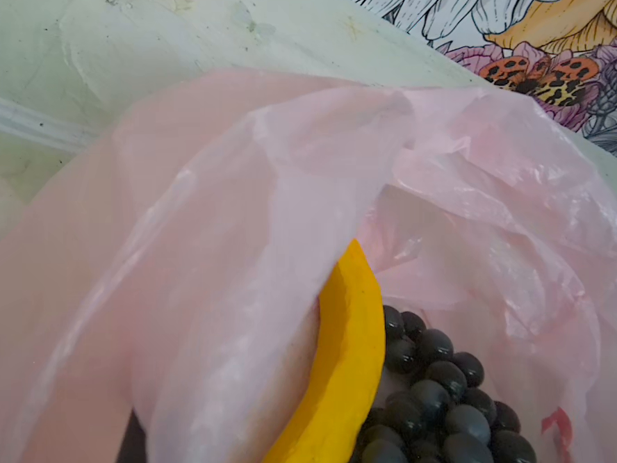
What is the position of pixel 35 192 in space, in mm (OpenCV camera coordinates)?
(-129, -16, 199)

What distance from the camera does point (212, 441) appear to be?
3.23 inches

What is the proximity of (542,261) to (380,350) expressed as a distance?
0.372 feet

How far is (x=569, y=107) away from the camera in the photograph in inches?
30.20

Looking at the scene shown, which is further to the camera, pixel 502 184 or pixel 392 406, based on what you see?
pixel 502 184

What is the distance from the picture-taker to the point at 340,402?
0.787ft

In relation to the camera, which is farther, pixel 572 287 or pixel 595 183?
pixel 572 287

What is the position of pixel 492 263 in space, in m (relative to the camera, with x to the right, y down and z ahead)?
(0.100, 0.014, 0.329)

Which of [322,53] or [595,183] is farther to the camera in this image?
[322,53]

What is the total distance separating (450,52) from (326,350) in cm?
50.6

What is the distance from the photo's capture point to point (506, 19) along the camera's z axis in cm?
62.1

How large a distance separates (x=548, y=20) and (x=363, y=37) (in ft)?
0.83

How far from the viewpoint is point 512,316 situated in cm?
33.2

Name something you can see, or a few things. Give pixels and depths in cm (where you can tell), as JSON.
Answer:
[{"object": "banana", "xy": [312, 427], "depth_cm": 22.8}, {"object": "grapes", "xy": [453, 450], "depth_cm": 24.1}, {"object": "pink bag", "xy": [232, 203]}]

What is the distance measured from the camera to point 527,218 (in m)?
0.31

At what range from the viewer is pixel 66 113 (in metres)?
0.23

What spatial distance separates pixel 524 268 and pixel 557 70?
1.550ft

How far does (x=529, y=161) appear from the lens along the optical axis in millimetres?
291
